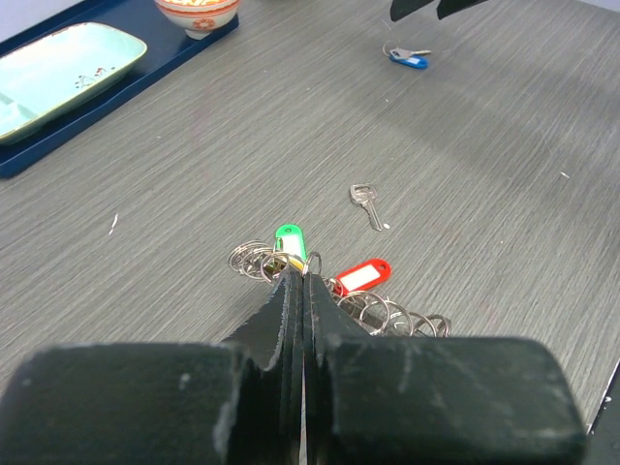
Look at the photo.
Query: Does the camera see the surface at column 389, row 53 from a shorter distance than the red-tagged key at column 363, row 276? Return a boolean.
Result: False
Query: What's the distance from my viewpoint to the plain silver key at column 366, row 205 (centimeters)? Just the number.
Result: 33.7
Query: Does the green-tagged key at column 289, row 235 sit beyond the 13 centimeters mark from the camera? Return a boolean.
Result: True
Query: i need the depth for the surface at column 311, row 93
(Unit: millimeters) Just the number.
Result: 429
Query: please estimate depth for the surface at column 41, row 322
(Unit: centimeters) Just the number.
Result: 28.1
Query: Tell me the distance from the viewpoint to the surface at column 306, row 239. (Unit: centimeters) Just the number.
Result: 32.0
